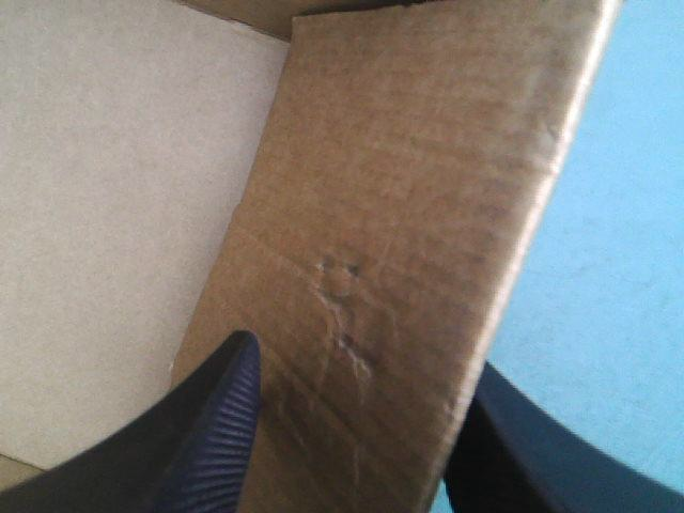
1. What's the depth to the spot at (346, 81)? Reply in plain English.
Measured from the camera, the spot at (346, 81) is 13.5 cm away.
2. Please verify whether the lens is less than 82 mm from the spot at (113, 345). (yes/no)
No
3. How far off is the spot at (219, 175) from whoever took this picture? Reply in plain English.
In this image, the depth of the spot at (219, 175) is roughly 18.9 cm.
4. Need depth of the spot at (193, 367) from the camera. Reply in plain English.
The distance between the lens and the spot at (193, 367) is 17.0 cm.
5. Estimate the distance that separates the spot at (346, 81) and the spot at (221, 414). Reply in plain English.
The distance of the spot at (346, 81) from the spot at (221, 414) is about 8.6 cm.
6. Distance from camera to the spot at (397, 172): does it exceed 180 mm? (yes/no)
No
